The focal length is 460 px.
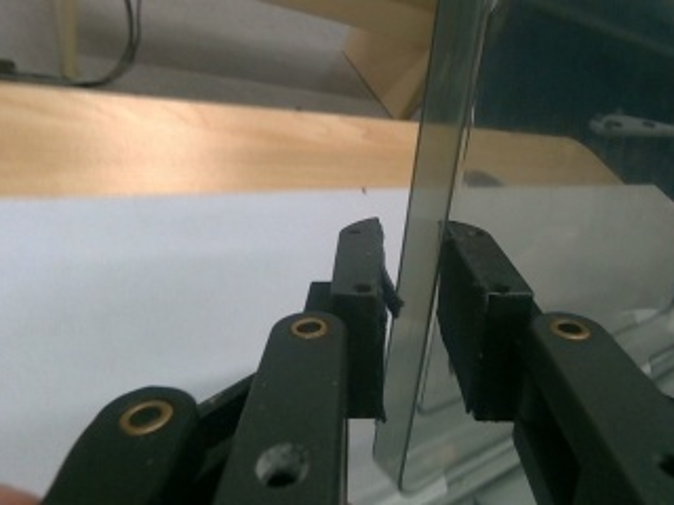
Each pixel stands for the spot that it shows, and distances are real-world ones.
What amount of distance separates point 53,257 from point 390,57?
6.321 feet

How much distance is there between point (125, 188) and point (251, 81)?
5.257 feet

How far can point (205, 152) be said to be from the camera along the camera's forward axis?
262mm

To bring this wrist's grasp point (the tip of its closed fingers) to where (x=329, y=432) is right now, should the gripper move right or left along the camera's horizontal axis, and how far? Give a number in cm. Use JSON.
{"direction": "left", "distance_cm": 1.7}

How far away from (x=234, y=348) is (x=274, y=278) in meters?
0.04

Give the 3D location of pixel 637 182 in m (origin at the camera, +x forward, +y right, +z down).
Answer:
(0.170, 0.117, -0.027)

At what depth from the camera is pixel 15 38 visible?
1.37 meters

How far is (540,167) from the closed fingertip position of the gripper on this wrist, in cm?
5.9

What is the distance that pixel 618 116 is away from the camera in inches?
6.01

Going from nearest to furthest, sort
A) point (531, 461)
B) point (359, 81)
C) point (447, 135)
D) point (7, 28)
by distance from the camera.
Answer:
point (531, 461)
point (447, 135)
point (7, 28)
point (359, 81)

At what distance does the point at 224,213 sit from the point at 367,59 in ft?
6.62

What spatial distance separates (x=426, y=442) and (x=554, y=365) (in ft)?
0.20

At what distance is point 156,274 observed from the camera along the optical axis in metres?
0.17

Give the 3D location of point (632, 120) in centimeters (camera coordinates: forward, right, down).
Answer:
(15.8, 10.7, -4.8)

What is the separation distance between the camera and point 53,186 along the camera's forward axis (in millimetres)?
209

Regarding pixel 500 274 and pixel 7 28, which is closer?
pixel 500 274

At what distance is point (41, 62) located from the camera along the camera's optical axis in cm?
134.8

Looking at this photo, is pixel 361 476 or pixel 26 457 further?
pixel 361 476

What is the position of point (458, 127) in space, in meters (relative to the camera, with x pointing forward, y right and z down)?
(0.089, 0.024, -0.025)

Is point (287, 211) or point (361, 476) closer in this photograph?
point (361, 476)

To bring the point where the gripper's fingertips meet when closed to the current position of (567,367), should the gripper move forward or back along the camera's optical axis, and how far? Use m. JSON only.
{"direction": "back", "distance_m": 0.051}

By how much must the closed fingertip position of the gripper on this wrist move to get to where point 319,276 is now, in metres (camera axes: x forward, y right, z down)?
(0.092, -0.024, 0.009)

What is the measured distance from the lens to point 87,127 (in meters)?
0.24

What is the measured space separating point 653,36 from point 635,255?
8.5 centimetres

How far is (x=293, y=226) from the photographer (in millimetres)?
218

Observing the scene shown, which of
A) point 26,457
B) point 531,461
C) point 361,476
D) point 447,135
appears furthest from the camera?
point 361,476

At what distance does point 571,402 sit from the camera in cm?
5.5
